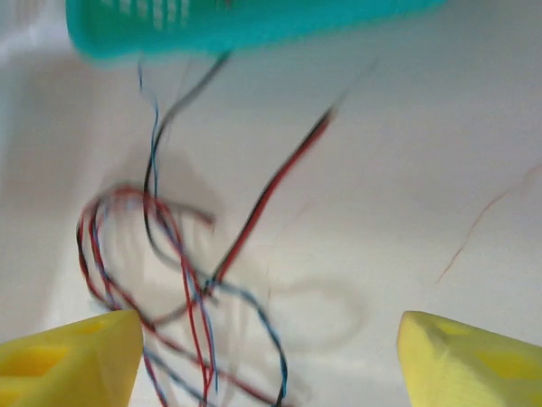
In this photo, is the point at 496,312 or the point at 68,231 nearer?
the point at 496,312

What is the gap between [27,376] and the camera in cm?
6.4

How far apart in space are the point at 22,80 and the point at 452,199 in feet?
1.543

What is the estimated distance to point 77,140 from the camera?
373 mm

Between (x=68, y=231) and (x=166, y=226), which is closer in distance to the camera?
(x=166, y=226)

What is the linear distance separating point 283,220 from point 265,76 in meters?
0.115

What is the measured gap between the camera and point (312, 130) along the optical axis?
10.52 inches

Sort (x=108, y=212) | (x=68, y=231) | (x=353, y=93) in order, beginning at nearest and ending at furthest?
(x=353, y=93) → (x=108, y=212) → (x=68, y=231)

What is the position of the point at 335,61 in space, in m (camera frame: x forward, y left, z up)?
(0.259, -0.047, 0.104)

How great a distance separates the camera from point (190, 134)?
31.3cm

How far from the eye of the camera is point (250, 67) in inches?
11.33

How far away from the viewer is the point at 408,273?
9.51 inches

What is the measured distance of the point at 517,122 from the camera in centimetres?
21.5

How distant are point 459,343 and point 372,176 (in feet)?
0.610

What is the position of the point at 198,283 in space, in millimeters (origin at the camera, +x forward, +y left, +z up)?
(311, 64, -70)

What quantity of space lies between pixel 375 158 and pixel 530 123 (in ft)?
0.301

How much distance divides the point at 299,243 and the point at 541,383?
0.698 ft

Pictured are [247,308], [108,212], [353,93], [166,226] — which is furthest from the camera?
[108,212]

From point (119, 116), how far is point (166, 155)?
0.072 metres

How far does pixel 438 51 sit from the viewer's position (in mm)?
232

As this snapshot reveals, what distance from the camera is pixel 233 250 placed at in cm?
29.6

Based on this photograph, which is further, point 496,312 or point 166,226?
point 166,226

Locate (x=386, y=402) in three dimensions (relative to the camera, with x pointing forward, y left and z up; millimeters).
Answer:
(249, -81, -139)
